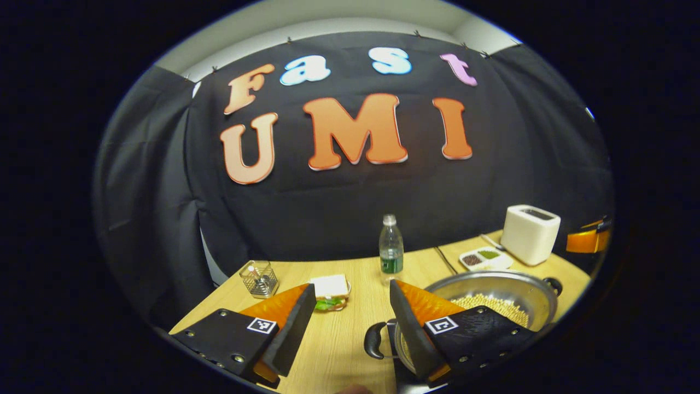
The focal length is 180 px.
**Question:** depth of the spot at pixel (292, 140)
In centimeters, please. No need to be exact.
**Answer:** 57 centimeters

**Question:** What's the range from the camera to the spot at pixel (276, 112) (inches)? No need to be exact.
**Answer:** 22 inches

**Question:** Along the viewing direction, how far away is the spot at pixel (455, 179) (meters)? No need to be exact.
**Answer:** 0.56 meters

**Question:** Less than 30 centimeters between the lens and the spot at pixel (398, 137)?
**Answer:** no

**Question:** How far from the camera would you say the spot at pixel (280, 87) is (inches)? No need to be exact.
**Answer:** 21 inches

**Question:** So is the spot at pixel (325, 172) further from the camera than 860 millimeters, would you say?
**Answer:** no

